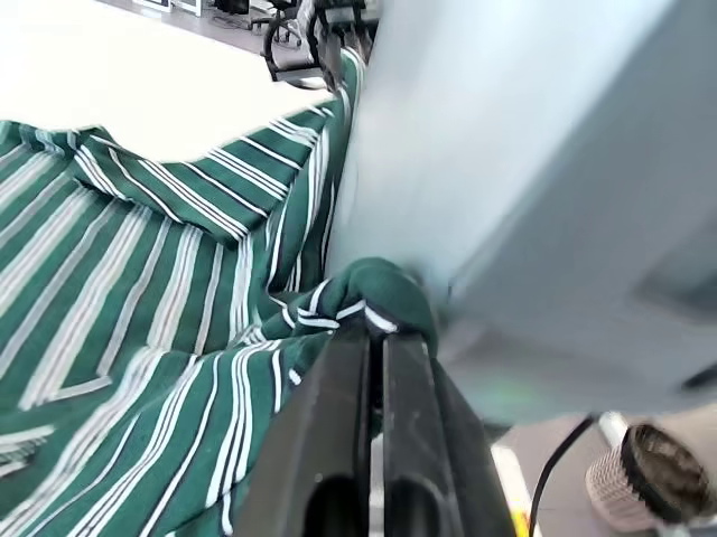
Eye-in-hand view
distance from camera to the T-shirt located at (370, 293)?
8.4 cm
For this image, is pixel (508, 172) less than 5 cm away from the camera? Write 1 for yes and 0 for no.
0
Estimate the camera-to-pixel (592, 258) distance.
9.2 cm
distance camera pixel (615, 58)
6.8 cm
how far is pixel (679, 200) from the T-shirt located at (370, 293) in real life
7.8 cm
